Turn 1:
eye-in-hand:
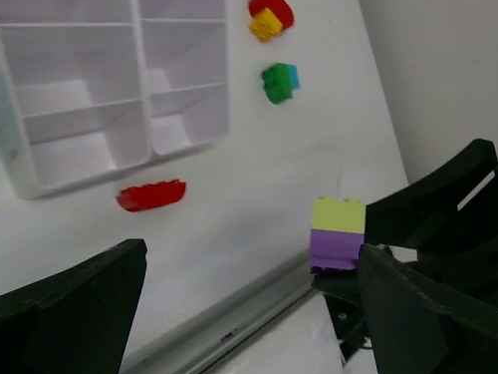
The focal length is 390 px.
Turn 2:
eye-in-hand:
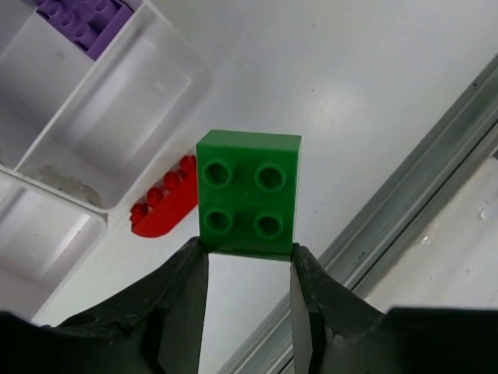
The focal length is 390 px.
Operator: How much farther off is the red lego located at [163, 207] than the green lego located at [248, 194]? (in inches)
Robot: 5.2 inches.
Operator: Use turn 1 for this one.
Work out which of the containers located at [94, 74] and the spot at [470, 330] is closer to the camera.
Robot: The spot at [470, 330].
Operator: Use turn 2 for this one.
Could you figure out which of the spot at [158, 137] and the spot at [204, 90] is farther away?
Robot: The spot at [158, 137].
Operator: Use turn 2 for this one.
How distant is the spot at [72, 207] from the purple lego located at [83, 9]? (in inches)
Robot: 4.1 inches.
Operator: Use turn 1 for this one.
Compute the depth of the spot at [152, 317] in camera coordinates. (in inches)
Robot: 15.3 inches.
